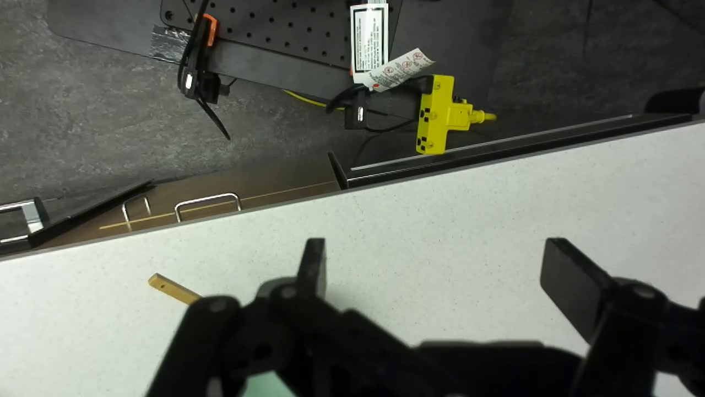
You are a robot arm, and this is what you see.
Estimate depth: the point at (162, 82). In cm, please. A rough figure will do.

~130 cm.

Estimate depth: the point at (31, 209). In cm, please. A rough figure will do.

~81 cm.

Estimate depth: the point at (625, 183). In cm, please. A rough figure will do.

~61 cm.

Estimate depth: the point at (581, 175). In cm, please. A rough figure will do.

~60 cm.

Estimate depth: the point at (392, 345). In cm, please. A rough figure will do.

~9 cm.

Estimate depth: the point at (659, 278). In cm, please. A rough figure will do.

~66 cm.

